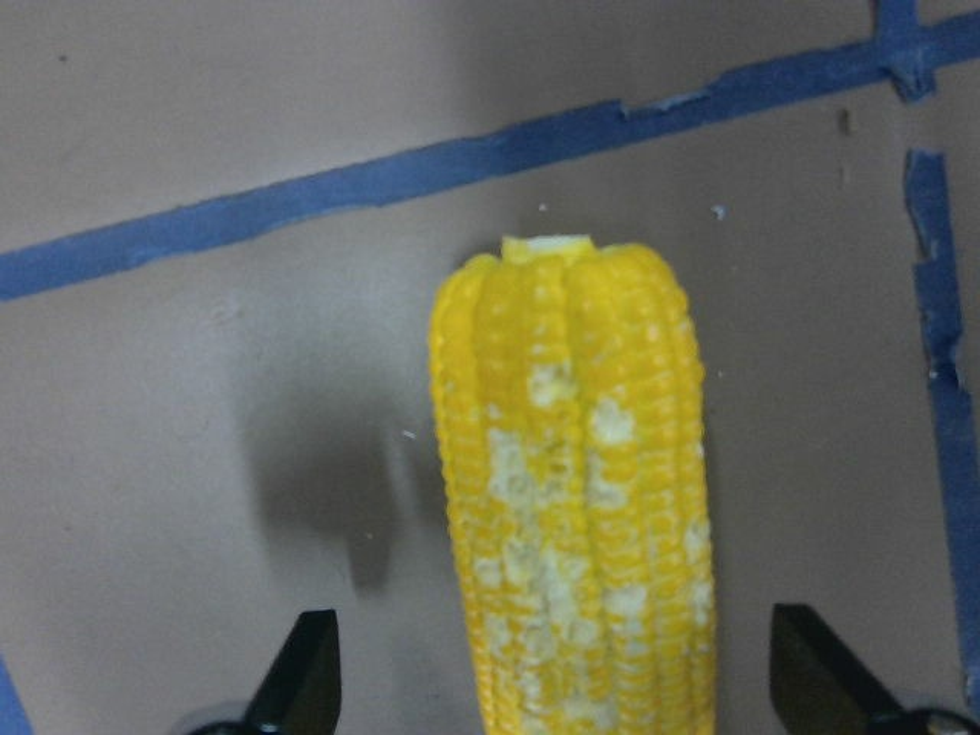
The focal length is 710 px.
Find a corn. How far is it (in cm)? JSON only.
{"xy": [570, 374], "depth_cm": 11.4}
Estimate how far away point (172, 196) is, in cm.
15.2
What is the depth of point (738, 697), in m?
0.182
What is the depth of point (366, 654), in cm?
17.5
